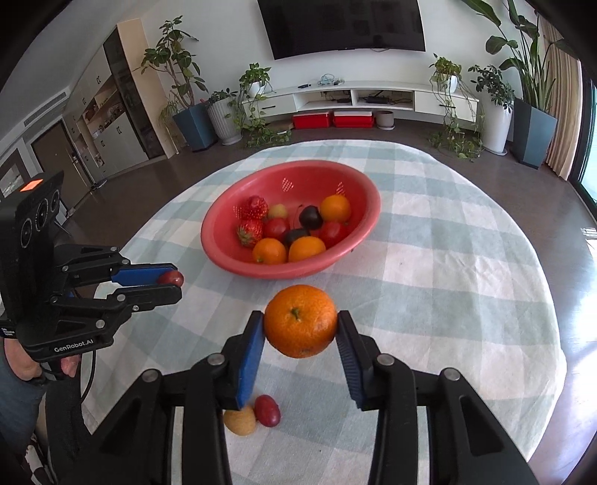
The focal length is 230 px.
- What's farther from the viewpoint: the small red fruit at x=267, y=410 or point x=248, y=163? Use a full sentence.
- From the camera's viewpoint, the farther of the small red fruit at x=267, y=410 and point x=248, y=163 is point x=248, y=163.
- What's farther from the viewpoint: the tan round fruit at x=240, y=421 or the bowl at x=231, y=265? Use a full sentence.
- From the camera's viewpoint, the farther of the tan round fruit at x=240, y=421 and the bowl at x=231, y=265 is the bowl.
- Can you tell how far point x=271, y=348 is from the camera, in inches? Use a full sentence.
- The estimated depth of point x=271, y=348 from the camera is 7.7 in.
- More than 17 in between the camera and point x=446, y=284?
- No.
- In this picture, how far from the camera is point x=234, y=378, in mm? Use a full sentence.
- From the lens, point x=234, y=378 is about 69 mm away.
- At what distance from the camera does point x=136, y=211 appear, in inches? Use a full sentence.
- The range from the camera to point x=136, y=211 is 66.2 in.
